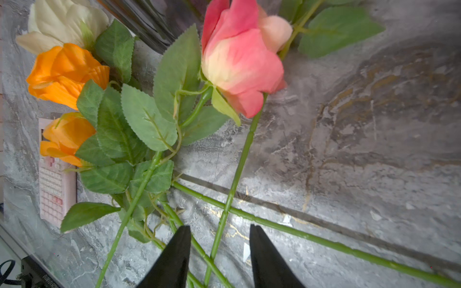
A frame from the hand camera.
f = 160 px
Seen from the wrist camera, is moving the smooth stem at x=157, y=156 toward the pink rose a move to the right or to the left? right
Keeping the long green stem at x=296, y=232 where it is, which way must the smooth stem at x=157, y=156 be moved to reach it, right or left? right
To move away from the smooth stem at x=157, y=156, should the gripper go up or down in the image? down
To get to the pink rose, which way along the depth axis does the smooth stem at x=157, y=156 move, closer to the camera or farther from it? closer
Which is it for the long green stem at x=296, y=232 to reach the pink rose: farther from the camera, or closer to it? closer
